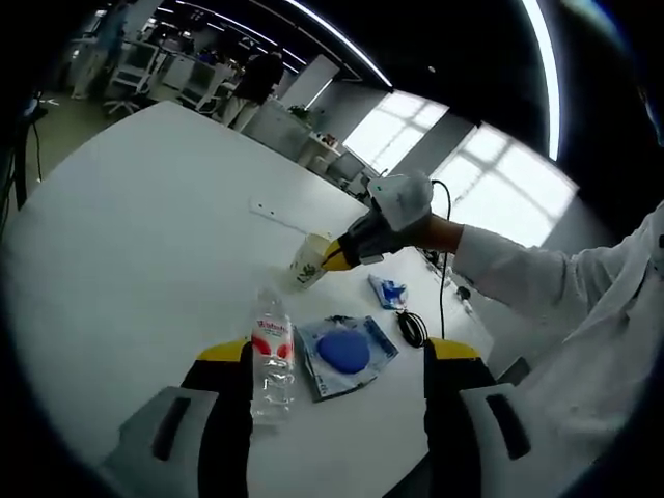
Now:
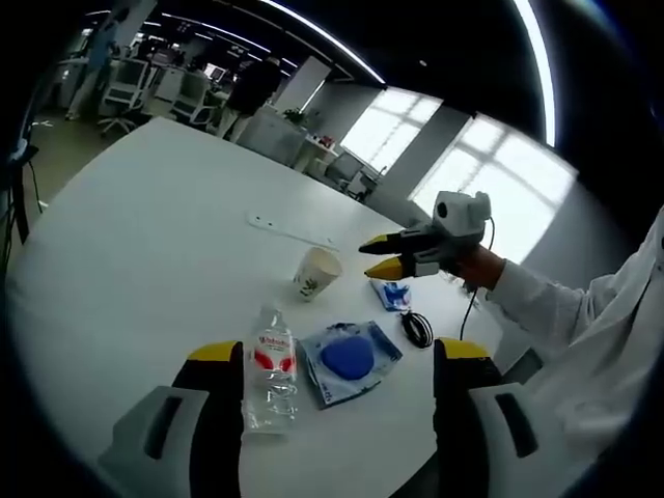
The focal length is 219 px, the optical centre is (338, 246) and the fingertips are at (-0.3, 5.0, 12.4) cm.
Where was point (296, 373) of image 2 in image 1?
[293, 361]
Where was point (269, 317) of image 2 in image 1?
[267, 302]
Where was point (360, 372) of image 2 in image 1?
[356, 367]
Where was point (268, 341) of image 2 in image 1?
[266, 326]
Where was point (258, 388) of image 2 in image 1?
[258, 378]
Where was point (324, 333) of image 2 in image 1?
[321, 324]
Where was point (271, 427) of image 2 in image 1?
[264, 418]
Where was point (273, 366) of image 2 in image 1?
[270, 352]
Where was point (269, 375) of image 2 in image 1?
[266, 361]
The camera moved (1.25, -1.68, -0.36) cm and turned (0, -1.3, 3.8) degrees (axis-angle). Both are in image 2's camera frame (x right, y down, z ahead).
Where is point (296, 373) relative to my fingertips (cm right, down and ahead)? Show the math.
Same point in image 1: (293, 361)
Lens distortion: too large to triangulate
Depth ≈ 20.7 cm
Right of the camera ≈ -4.7 cm
Down from the camera ≈ 13.9 cm
Offset = (right, down, depth) - fingertips = (-4.7, 13.9, 20.7) - (-0.3, 5.0, 12.4) = (-4.4, 8.9, 8.3) cm
Would the fingertips close on that exact spot? no
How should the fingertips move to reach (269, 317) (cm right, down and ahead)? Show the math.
Same point in image 1: (267, 302)
Lens distortion: too large to triangulate
Depth ≈ 26.6 cm
Right of the camera ≈ -9.1 cm
Down from the camera ≈ 9.4 cm
Offset = (right, down, depth) - fingertips = (-9.1, 9.4, 26.6) - (-0.3, 5.0, 12.4) = (-8.8, 4.4, 14.2) cm
Would the fingertips close on that exact spot? no
